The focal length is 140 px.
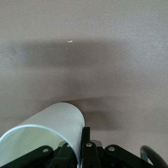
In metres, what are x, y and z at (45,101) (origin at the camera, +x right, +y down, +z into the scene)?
(-0.053, 0.024, 0.187)

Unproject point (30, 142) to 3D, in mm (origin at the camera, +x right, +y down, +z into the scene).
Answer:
(-62, 69, 159)

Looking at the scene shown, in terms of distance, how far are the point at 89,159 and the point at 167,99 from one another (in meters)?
0.13

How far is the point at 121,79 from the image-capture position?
0.17 metres

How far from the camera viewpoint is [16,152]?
14.2 cm

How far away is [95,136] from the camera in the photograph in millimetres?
188

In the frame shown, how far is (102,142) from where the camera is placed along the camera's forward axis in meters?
0.19

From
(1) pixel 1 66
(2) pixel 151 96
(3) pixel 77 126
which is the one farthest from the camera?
(1) pixel 1 66

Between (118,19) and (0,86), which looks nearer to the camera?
(118,19)

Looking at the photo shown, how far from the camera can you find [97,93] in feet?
0.57

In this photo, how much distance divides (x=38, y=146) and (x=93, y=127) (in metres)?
0.07

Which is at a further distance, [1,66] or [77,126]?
[1,66]

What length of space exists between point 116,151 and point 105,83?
8.5 centimetres

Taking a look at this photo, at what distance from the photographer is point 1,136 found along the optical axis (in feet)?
0.39

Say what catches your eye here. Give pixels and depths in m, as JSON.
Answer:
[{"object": "cup", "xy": [45, 134], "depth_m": 0.180}]

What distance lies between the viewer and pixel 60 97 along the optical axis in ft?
0.60

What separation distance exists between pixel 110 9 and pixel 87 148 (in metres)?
0.14

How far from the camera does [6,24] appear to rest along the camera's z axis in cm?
17.2
